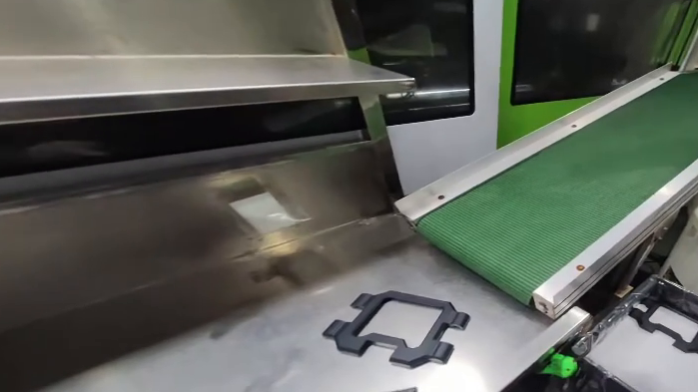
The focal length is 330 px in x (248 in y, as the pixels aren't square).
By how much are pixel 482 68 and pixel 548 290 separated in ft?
2.266

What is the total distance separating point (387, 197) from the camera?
0.843 metres

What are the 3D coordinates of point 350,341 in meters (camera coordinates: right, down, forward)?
(-0.008, 0.279, 0.510)

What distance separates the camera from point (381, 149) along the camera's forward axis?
2.481 ft

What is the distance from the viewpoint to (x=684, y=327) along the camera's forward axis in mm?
464

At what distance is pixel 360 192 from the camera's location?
86.1cm

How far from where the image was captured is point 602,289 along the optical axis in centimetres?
66.5

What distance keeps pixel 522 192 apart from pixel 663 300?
535 mm

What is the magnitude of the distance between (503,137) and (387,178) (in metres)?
0.382

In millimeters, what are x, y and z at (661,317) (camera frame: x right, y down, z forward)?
(667, 370, 509)

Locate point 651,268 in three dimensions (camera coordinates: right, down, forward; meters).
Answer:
(1.552, 0.503, 1.291)

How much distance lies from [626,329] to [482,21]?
0.952 m

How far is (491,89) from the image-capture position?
31.80 inches

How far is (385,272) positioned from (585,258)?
1.256ft

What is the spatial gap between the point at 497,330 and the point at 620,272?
1.460ft

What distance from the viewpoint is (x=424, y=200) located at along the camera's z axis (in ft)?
2.232

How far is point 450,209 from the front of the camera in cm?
63.8

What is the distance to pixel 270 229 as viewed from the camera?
78.6 cm
